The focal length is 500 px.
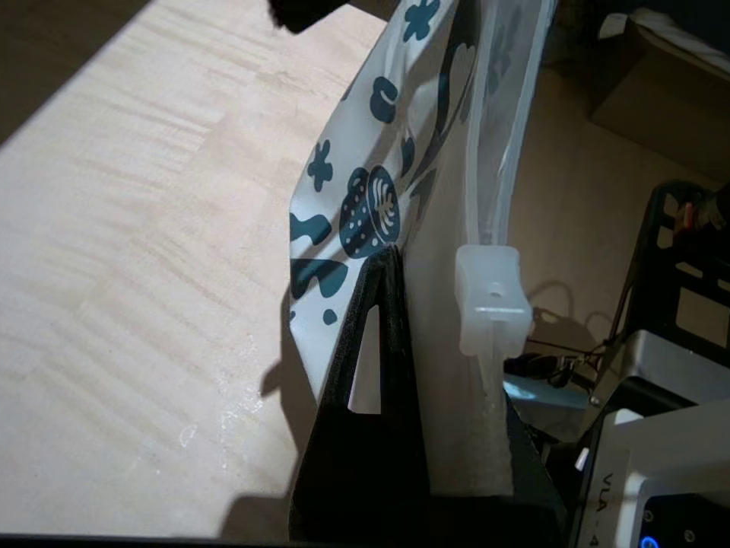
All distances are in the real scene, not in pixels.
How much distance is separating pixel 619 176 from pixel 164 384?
1414 mm

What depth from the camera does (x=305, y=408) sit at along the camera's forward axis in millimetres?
223

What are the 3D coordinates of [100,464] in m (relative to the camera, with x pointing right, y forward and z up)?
(-0.106, 0.195, -0.076)

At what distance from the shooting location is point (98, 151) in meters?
0.25

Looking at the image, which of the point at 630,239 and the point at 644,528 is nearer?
the point at 644,528

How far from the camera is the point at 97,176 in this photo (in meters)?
0.25

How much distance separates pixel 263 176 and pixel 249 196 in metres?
0.01

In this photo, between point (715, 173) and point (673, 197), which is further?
point (715, 173)

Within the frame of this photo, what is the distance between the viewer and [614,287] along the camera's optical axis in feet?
3.96

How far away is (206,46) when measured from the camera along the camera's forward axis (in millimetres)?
298

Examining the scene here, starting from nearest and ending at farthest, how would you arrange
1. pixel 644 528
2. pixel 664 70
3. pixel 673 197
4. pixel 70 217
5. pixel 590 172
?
pixel 70 217
pixel 644 528
pixel 673 197
pixel 664 70
pixel 590 172

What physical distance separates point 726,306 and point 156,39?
583mm

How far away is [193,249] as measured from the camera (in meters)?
0.24

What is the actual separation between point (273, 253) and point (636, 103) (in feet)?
4.47

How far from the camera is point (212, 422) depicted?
0.21m

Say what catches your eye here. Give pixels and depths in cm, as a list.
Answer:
- white zip slider (490, 301): 5.3 cm
- bag (363, 205): 14.3 cm

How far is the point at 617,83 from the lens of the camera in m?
1.28

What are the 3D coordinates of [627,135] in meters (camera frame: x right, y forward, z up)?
(0.734, 1.401, 0.386)
